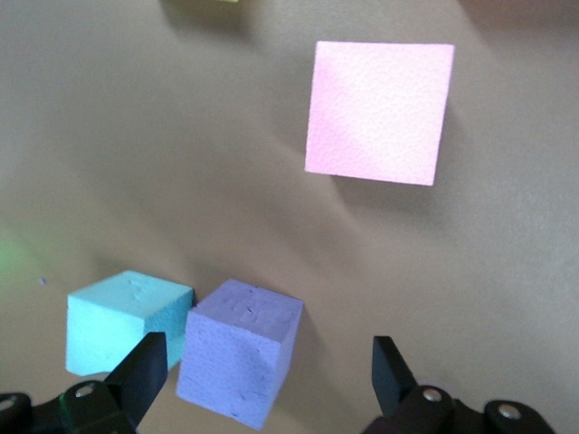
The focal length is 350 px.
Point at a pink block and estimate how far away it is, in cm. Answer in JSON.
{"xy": [378, 94], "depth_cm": 15.5}
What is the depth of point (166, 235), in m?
0.27
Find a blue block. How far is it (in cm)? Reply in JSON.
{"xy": [240, 334], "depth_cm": 19.8}
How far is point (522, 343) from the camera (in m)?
0.22
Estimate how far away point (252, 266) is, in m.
0.26
